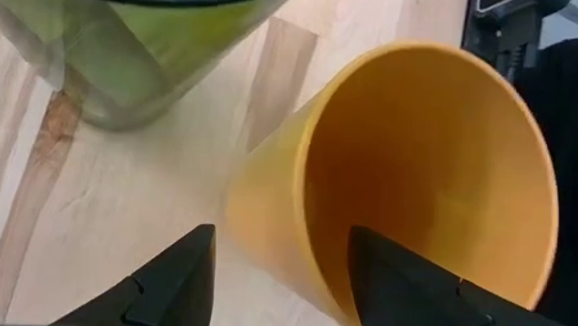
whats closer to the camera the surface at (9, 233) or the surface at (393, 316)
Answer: surface at (393, 316)
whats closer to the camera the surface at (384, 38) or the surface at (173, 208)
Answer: surface at (173, 208)
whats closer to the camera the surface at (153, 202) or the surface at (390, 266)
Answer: surface at (390, 266)
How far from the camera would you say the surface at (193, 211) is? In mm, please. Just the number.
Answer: 212
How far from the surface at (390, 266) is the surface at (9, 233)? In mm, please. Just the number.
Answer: 174
